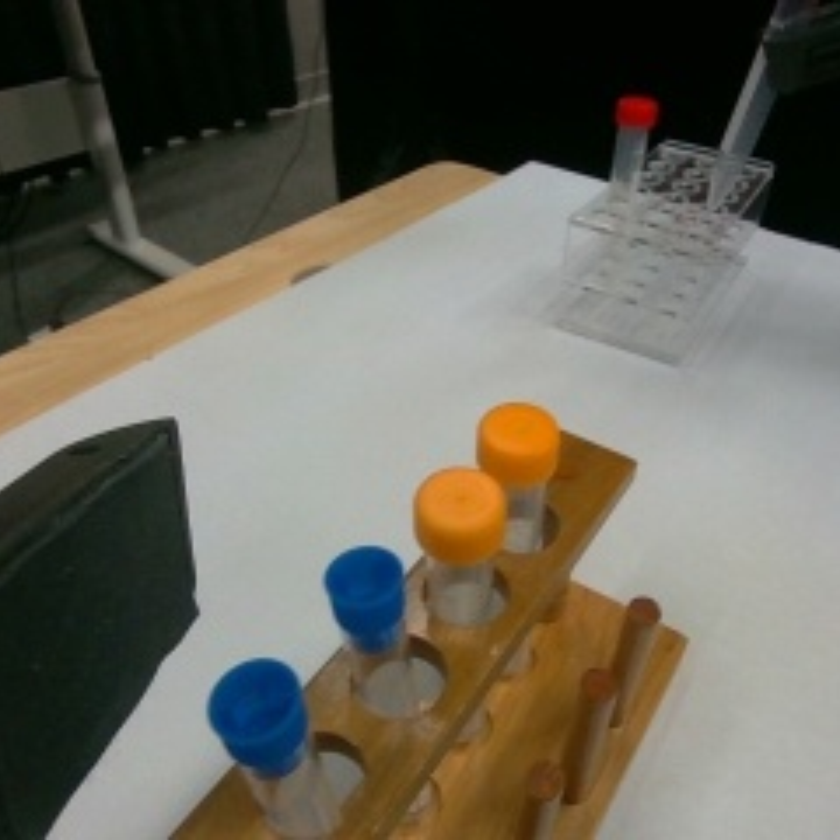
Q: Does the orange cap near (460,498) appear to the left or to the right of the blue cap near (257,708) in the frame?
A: Right.
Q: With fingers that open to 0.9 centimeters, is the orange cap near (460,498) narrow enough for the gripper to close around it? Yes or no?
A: No.
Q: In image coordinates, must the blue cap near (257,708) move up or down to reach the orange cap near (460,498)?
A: Up.
